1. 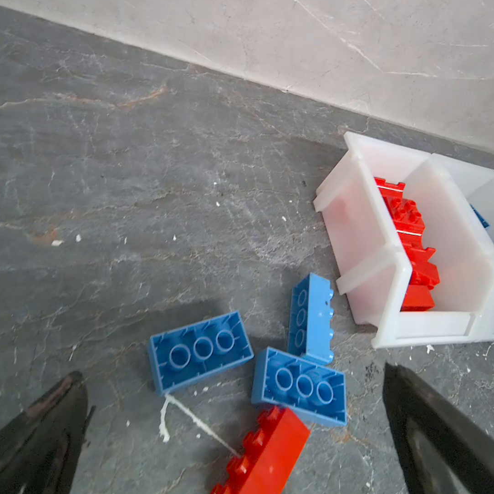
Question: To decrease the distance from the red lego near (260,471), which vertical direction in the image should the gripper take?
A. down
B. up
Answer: A

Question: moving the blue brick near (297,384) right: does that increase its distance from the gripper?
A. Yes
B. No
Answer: A

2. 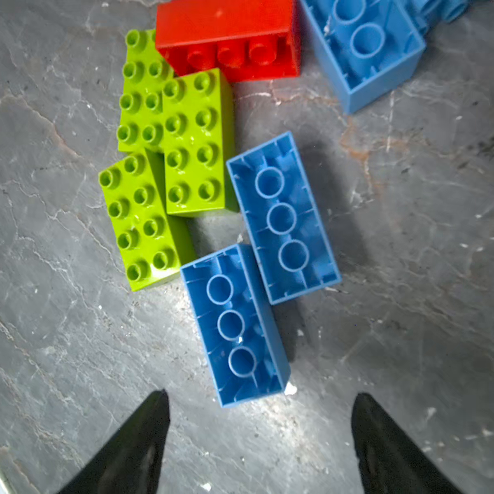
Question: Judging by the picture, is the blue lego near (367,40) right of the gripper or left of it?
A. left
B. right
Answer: B

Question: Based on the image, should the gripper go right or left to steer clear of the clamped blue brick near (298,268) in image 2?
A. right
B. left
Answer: B

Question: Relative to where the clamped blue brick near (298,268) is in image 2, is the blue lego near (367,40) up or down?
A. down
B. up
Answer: B

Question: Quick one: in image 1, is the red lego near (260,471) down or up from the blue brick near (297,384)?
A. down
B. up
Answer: A

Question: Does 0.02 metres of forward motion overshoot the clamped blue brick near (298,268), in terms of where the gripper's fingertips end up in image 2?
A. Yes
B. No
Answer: B

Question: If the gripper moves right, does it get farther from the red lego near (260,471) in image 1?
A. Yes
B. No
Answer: B

